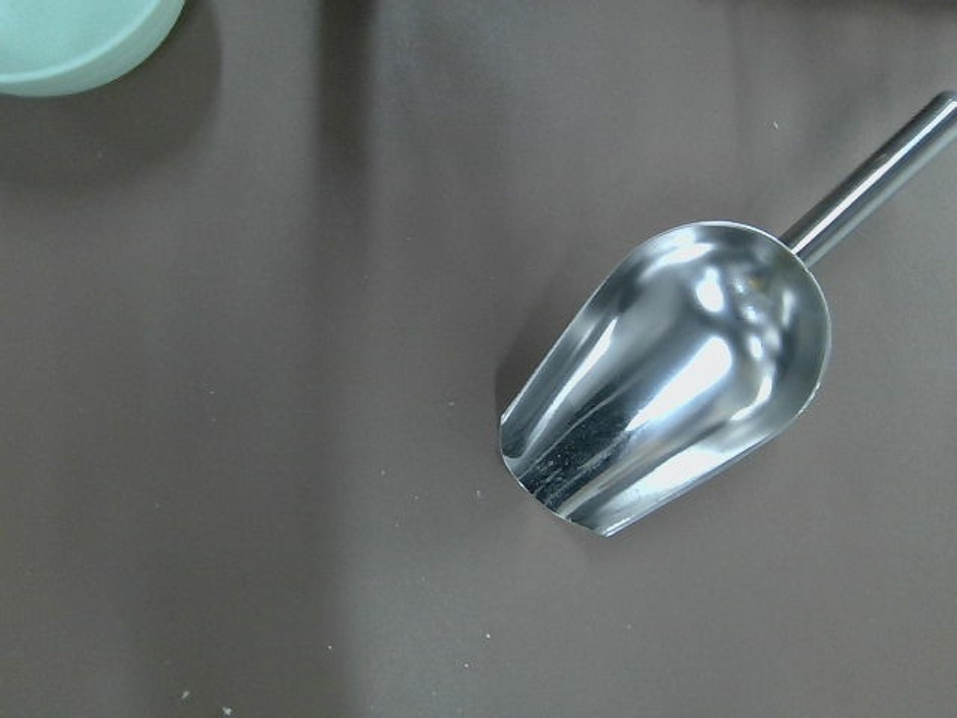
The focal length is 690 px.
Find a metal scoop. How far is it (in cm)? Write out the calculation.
Location: (693, 358)
Endpoints: (696, 224), (807, 401)
Size in pixels = sqrt((807 - 696)^2 + (401 - 224)^2) = 209 px
Actual size ≈ 8.8 cm
Distance = focal length * actual size / size in pixels = 690 * 8.8 / 209 = 29.1 cm
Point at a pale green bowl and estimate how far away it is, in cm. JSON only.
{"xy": [62, 45], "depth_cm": 29.9}
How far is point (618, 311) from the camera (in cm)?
29.6
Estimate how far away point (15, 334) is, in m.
0.299
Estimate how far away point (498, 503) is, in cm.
31.6
